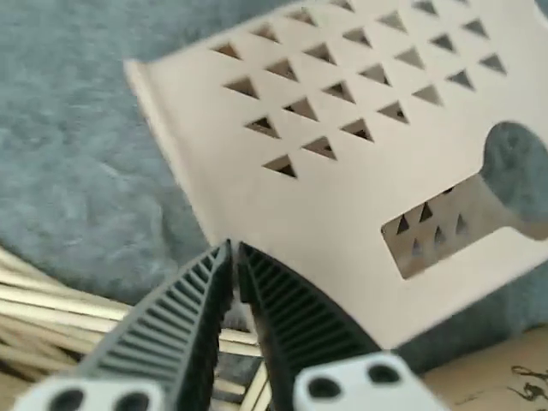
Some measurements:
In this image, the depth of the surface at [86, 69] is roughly 17.3 centimeters.
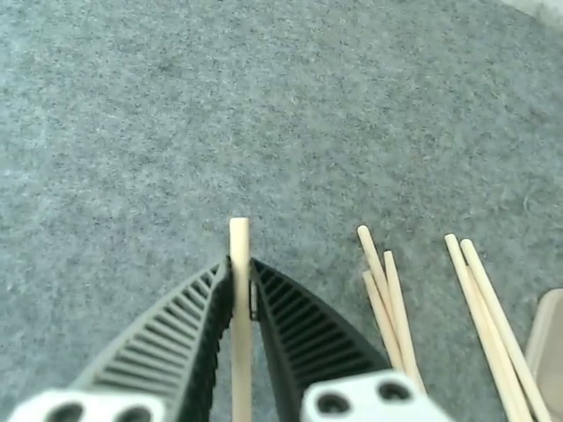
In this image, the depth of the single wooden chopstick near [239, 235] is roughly 13.5 centimeters.
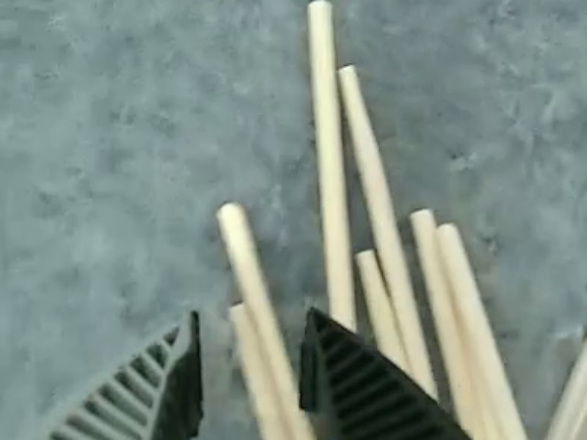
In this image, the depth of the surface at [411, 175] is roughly 18.2 centimeters.
